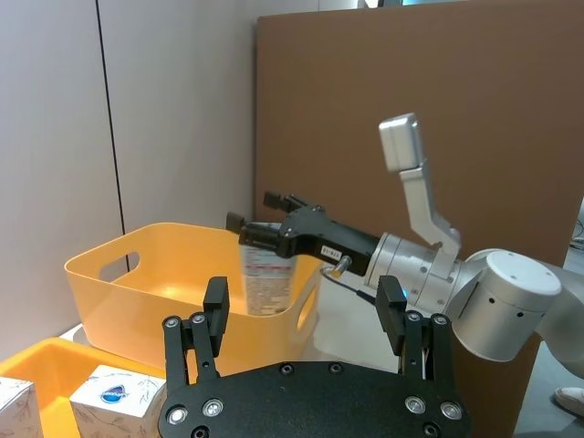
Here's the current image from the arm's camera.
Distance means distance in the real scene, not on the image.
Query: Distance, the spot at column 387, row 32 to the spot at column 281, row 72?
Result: 25.6 cm.
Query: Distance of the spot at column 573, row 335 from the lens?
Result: 29.8 cm.
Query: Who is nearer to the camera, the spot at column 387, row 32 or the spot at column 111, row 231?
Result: The spot at column 111, row 231.
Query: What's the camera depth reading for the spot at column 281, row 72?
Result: 86.2 cm.
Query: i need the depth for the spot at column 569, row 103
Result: 65.2 cm.
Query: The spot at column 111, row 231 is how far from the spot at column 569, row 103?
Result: 83.0 cm.
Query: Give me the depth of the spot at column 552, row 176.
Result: 69.4 cm.
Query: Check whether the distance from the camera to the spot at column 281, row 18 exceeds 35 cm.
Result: Yes.
